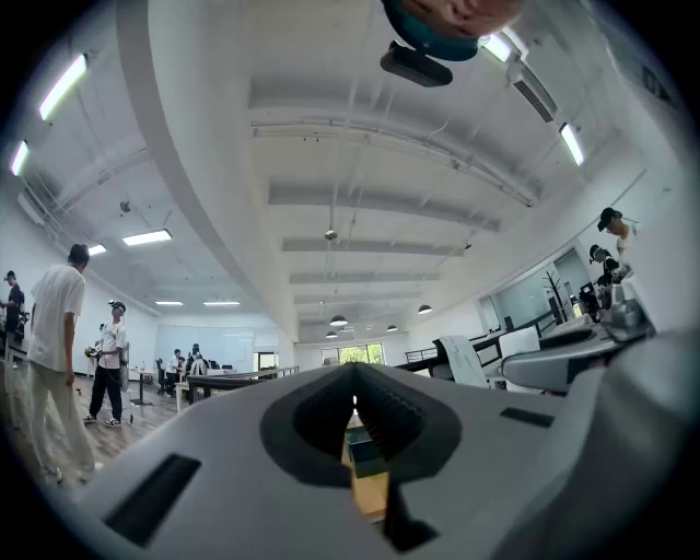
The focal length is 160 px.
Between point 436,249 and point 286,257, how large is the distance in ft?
14.160

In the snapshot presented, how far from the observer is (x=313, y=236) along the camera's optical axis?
364.8 cm

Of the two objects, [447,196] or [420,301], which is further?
[420,301]

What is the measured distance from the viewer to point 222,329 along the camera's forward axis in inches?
182.12

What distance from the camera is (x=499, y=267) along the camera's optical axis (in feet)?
13.753

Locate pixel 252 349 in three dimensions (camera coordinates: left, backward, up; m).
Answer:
(3.246, -4.732, -2.316)

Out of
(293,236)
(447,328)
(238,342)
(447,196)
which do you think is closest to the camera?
(447,196)

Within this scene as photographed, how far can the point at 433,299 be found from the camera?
6271 millimetres

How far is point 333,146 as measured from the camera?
1888mm

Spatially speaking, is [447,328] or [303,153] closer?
[303,153]

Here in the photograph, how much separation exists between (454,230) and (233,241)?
4.624 meters

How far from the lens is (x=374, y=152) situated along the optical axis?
202.6 cm

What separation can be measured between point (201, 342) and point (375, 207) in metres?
6.503

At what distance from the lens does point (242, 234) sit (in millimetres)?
1576

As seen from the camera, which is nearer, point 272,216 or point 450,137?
point 450,137

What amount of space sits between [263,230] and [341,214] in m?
1.513

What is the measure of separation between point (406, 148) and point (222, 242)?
242.6cm

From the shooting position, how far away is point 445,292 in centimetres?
584.0

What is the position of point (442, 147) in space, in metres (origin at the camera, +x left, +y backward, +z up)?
(-1.292, -1.784, 1.869)

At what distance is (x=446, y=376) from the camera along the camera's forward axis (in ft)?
3.139

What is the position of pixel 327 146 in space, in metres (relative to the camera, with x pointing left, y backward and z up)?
(0.315, -1.876, 1.813)

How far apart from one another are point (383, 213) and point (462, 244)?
316.1 centimetres

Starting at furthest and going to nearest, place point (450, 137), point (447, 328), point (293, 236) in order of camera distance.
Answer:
point (447, 328), point (293, 236), point (450, 137)
